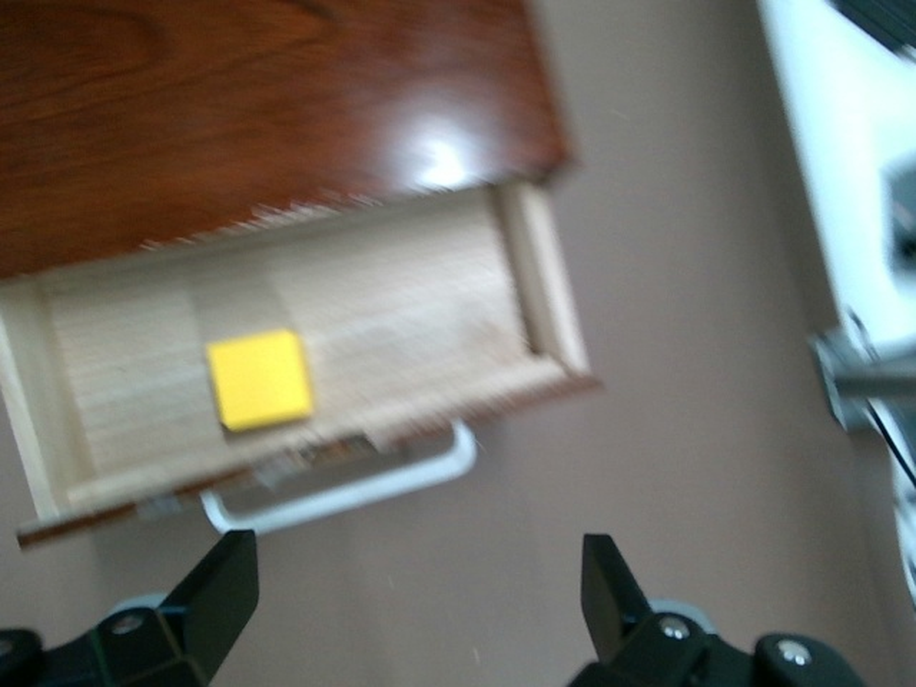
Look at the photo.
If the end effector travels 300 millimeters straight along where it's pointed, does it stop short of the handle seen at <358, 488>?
no

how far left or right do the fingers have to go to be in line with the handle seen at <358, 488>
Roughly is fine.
2 inches to the left

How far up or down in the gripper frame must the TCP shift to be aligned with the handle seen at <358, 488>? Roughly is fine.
2 inches down

